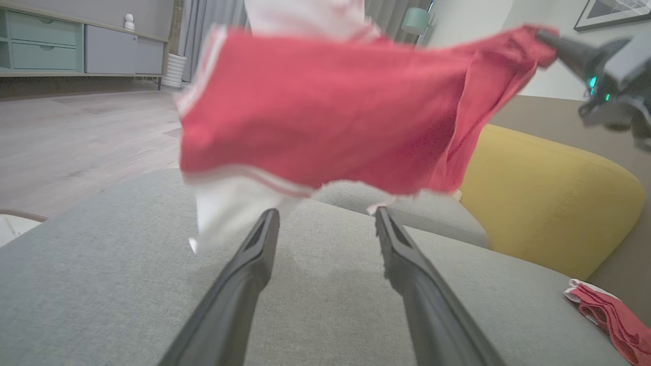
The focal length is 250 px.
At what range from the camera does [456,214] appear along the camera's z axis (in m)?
0.84

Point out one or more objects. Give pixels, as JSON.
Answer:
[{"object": "garment", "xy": [330, 111]}]

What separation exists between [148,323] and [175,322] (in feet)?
0.07

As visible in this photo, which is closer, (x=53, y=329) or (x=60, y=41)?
(x=53, y=329)

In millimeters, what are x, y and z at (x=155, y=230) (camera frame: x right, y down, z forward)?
(-211, 45, 302)

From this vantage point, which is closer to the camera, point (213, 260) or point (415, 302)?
point (415, 302)

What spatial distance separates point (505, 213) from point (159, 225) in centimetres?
96.2

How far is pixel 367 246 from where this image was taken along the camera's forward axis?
0.40 metres

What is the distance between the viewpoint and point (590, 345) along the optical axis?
348mm

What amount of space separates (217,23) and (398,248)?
419.9cm

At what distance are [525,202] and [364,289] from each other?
0.74 metres

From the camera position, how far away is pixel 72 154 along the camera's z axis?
104.5 cm

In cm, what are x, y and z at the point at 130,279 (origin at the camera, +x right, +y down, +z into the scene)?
(-18.9, 8.3, 23.3)

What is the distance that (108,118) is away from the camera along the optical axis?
1.50 m

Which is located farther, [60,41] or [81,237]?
[60,41]

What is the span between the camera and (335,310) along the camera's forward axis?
270mm

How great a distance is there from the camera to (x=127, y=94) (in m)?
2.08

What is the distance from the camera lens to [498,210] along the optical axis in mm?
854
